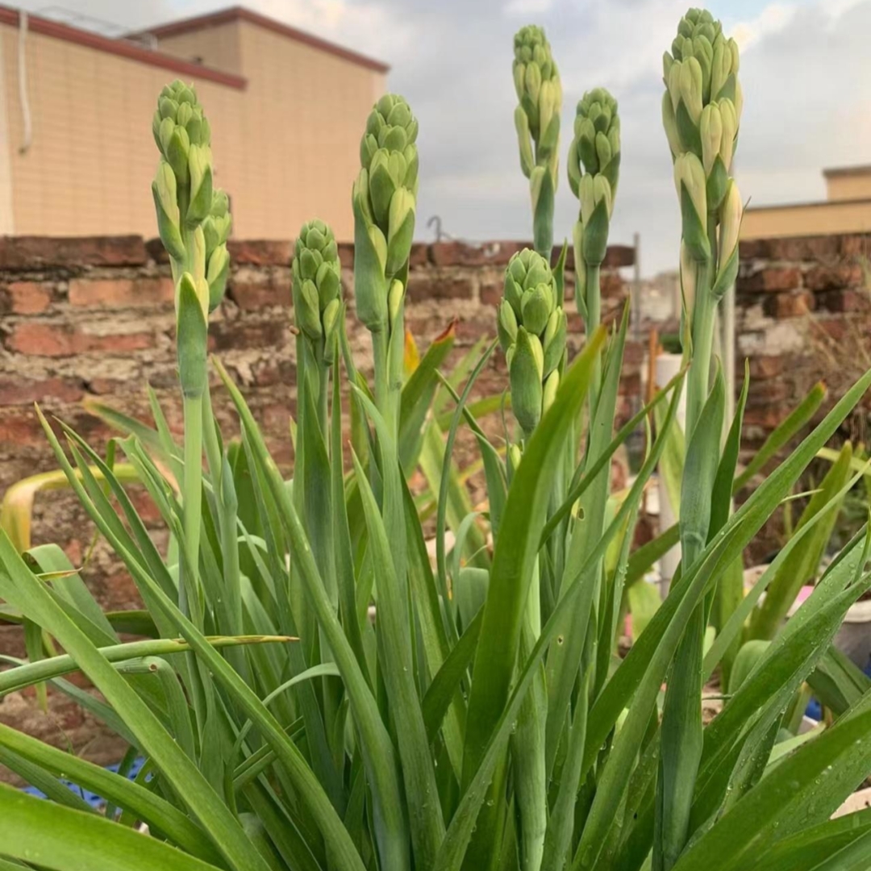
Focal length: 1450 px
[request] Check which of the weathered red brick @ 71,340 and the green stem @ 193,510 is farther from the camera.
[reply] The weathered red brick
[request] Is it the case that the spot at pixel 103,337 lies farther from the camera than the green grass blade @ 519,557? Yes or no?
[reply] Yes
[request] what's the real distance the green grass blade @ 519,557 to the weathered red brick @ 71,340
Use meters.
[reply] Around 1.407 meters
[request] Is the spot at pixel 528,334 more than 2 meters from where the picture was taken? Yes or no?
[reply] No
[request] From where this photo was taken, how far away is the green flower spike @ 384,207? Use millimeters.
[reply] Around 931 millimeters
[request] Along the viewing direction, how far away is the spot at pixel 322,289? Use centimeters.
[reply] Around 96.4 centimeters
